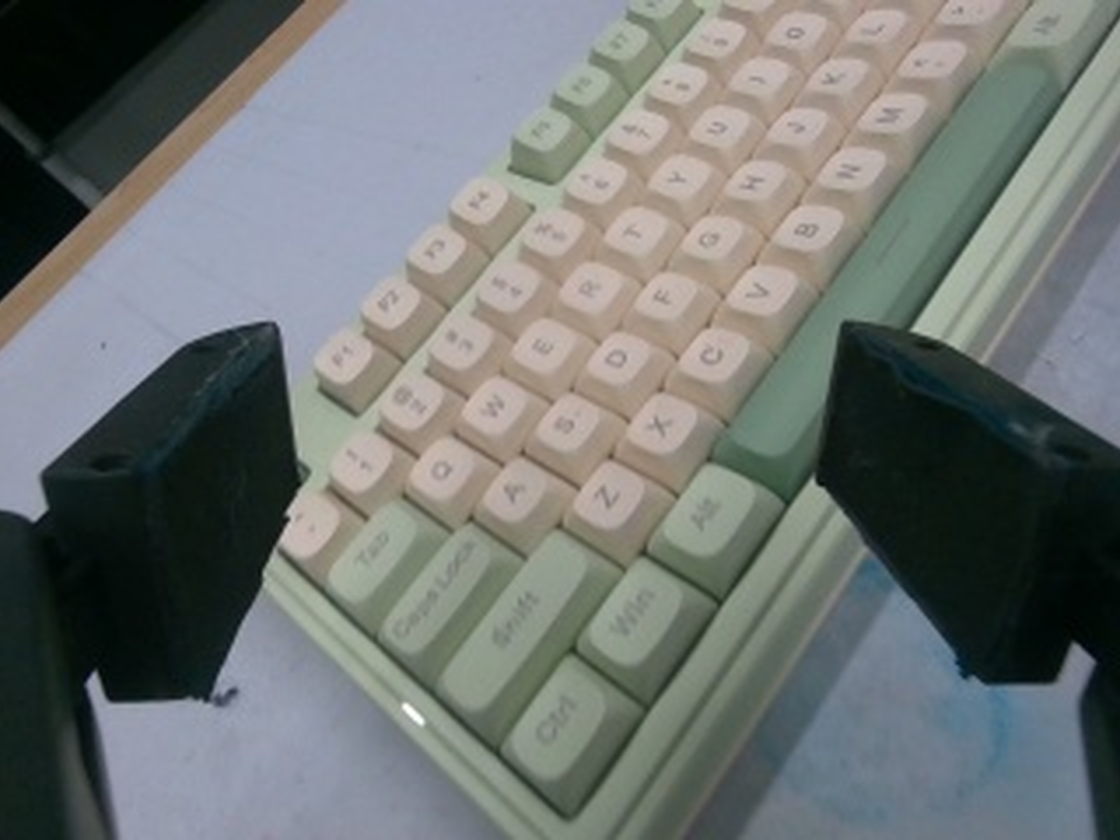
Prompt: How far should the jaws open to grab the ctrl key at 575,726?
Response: 0.017 metres

